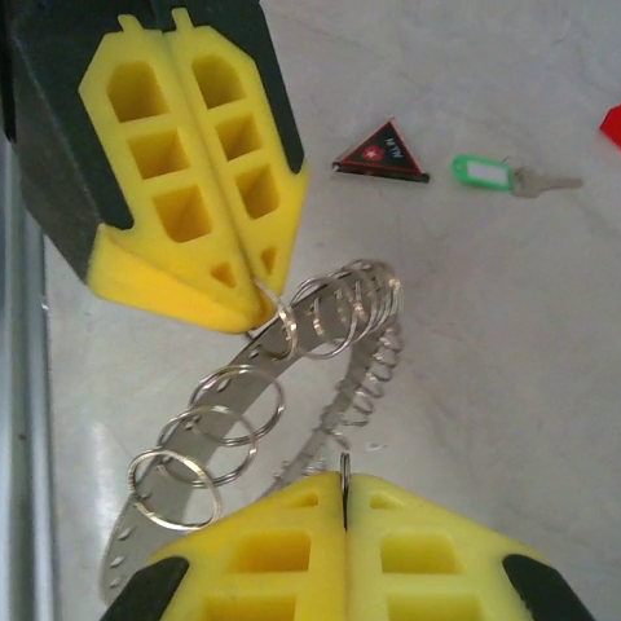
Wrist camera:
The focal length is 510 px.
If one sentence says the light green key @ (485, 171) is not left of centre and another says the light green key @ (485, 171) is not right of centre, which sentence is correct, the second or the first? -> The first
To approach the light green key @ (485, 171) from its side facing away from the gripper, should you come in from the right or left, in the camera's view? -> Right
